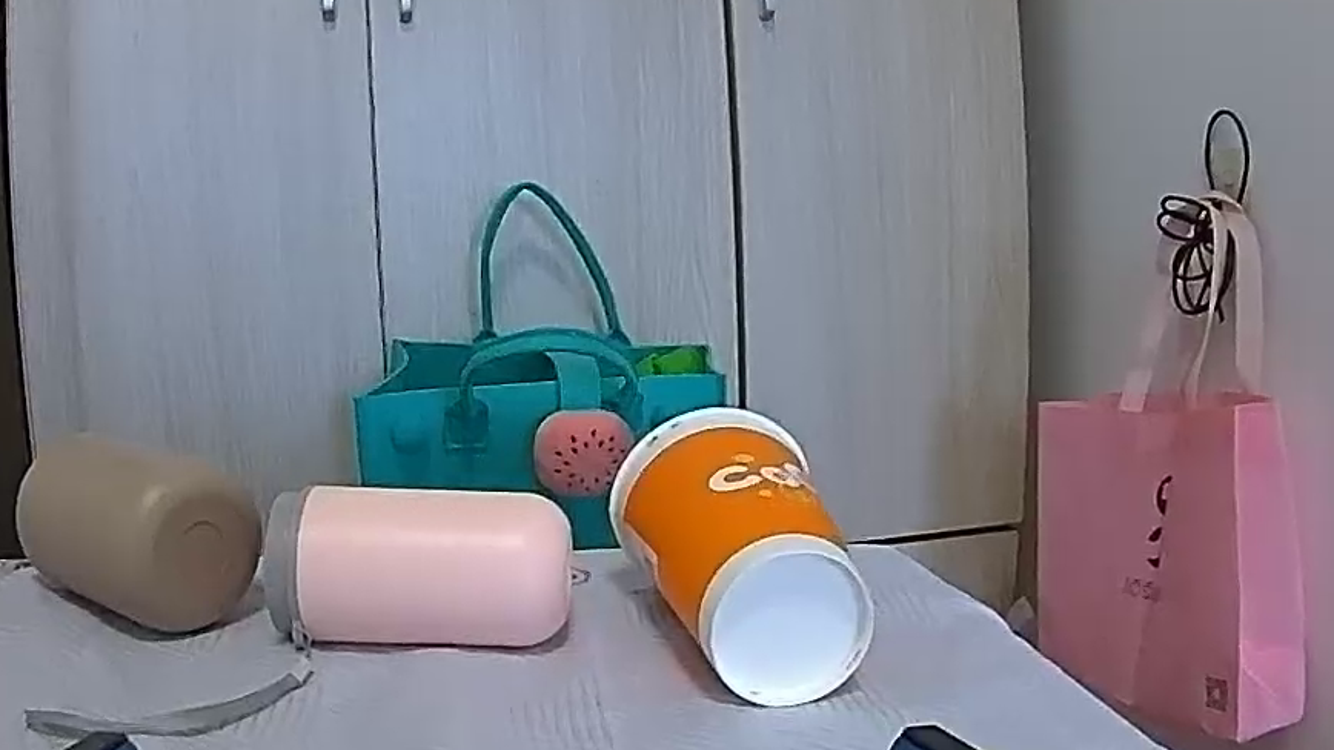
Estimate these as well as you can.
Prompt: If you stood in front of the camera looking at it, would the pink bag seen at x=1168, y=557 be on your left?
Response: yes

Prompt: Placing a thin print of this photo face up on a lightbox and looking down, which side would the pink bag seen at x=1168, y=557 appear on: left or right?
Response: right

